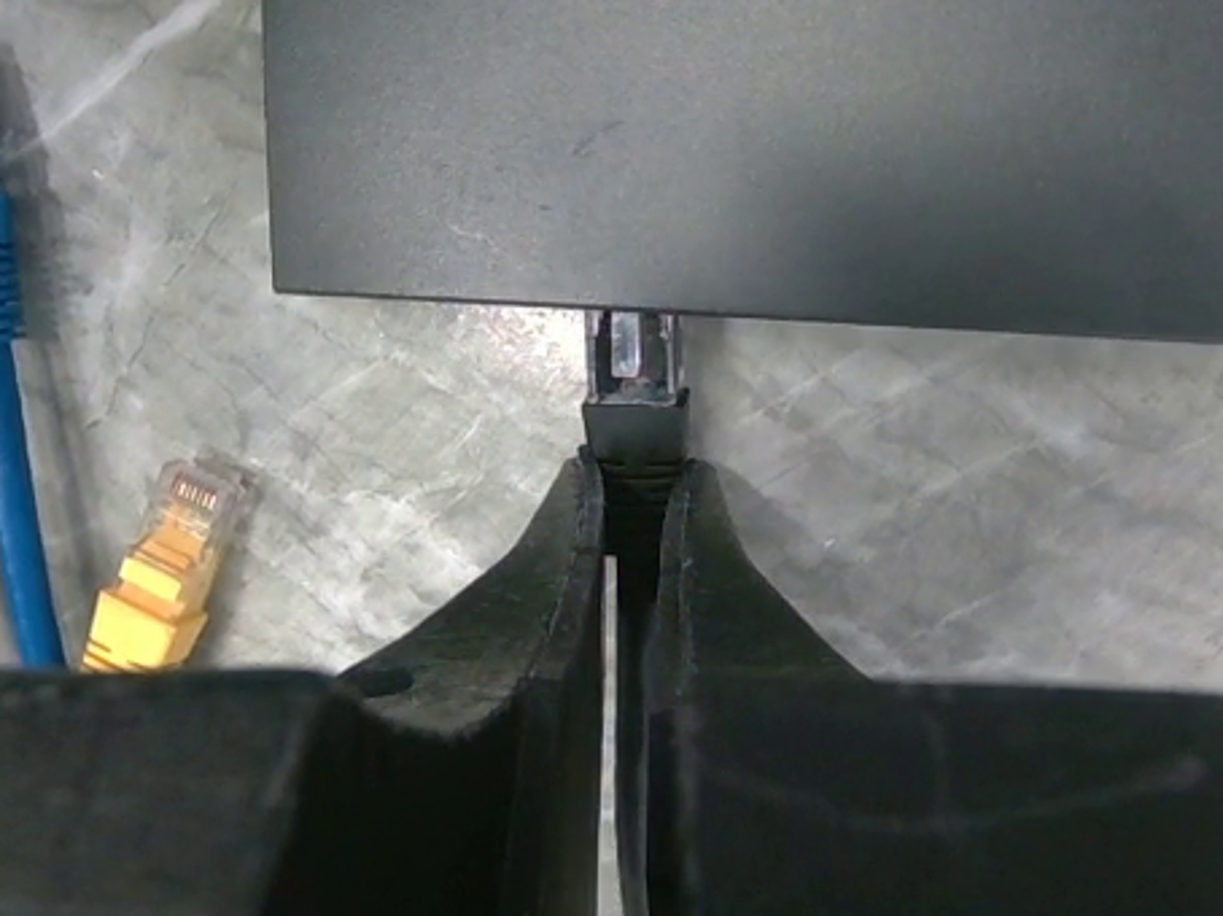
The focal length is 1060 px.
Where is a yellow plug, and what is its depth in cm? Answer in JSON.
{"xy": [149, 618], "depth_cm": 15.5}
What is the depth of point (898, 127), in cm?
11.9
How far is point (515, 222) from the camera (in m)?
0.126
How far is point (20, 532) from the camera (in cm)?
16.3
